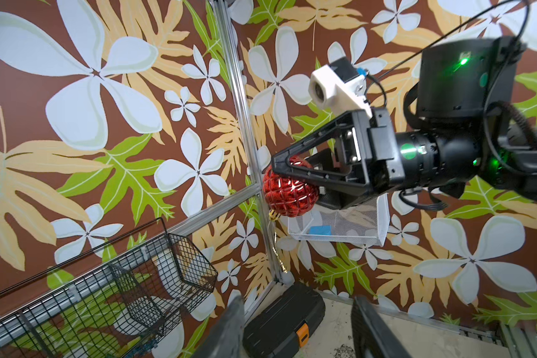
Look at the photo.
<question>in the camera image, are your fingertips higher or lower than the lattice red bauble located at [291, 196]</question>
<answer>In the camera image, the fingertips appear lower than the lattice red bauble located at [291, 196].</answer>
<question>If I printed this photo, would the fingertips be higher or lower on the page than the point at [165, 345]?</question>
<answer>In the photo, the fingertips appear higher than the point at [165, 345].</answer>
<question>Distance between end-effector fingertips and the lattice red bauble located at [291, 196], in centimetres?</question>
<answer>9.9 centimetres away.</answer>
